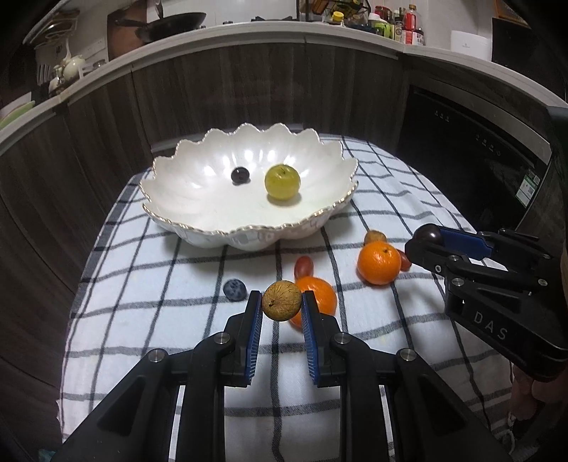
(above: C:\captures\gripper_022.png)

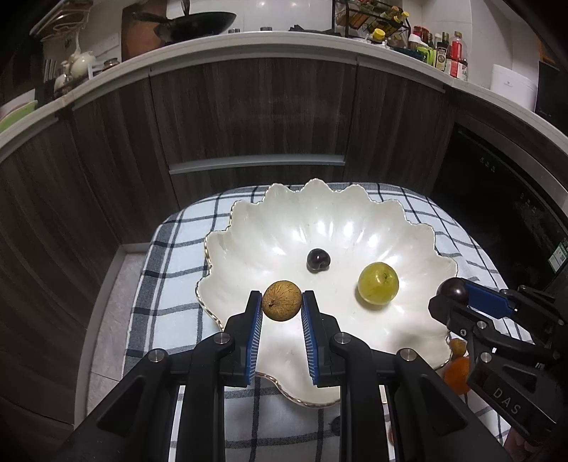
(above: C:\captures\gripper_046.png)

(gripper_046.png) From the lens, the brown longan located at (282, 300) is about 0.112 metres away.
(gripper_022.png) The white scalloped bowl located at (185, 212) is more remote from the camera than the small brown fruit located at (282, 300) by 0.163 metres.
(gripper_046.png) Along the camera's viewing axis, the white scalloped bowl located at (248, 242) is 0.266 metres out.
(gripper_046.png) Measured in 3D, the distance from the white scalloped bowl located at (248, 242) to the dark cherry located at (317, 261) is 0.088 metres.
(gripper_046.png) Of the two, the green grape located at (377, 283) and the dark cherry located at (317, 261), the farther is the dark cherry.
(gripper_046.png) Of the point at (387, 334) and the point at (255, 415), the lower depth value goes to the point at (255, 415).
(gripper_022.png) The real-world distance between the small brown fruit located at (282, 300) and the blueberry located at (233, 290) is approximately 0.099 metres.
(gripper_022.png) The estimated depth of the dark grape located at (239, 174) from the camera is 0.319 metres.
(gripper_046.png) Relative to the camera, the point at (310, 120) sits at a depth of 0.575 metres.
